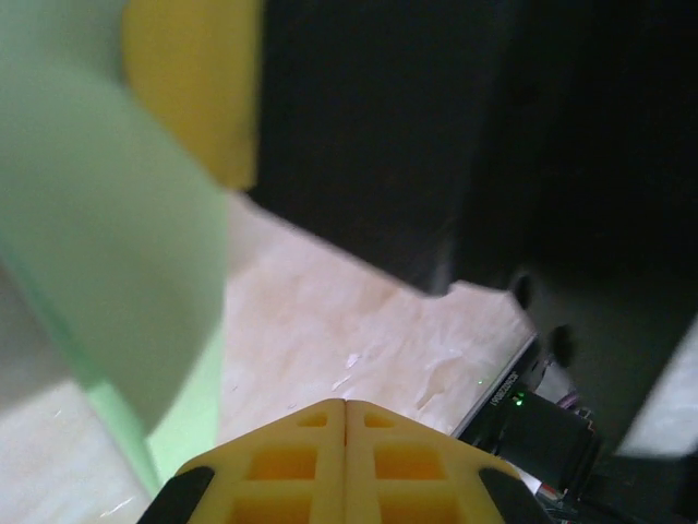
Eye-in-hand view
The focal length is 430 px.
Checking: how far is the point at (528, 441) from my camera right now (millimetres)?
That's 335 millimetres.
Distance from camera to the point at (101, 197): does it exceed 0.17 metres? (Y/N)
N
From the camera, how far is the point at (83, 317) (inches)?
Its depth is about 3 inches.
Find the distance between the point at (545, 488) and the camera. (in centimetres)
Roughly 33 centimetres from the viewpoint.
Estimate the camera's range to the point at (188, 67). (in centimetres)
6 centimetres from the camera.
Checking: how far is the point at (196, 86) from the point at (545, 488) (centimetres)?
~37 centimetres
